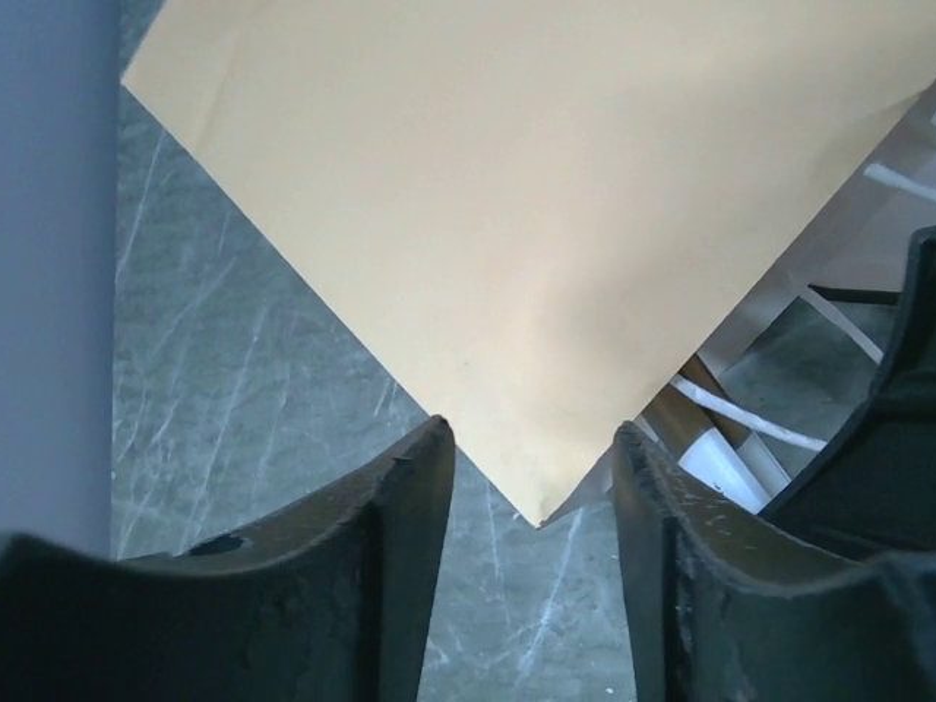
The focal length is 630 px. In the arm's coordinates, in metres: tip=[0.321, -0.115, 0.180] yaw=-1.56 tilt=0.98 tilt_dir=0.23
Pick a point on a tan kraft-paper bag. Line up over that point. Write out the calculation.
Tan kraft-paper bag: pixel (530, 171)
Going straight down, the gripper lands at: (585, 420)
Error right in the image ≈ -0.021 m
Error up in the image ≈ 0.081 m
Image right, in the arm's axes = (cos(yaw), sin(yaw)) = (cos(-1.56), sin(-1.56)) = (0.011, -1.000)
Image up, in the arm's axes = (-sin(yaw), cos(yaw)) = (1.000, 0.011)
Move = error right * image right + error up * image up = -0.021 * (0.011, -1.000) + 0.081 * (1.000, 0.011) = (0.081, 0.022) m
Goal = tip + move = (0.321, -0.115) + (0.081, 0.022) = (0.402, -0.093) m
Distance to move = sqrt(0.081^2 + 0.022^2) = 0.084 m
Lined up before moving (within 0.02 m)? 0.084 >= 0.02, so no
